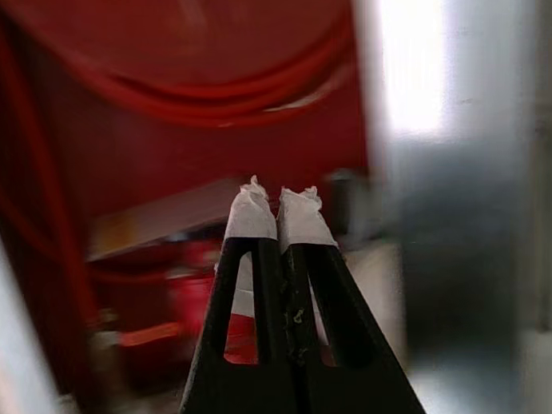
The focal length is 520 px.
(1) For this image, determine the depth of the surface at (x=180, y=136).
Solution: 65.5 cm.
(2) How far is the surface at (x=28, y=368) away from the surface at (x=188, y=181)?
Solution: 29.6 cm.
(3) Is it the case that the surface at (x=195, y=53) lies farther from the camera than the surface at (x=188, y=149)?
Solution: No.
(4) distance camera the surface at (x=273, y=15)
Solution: 51.2 cm.
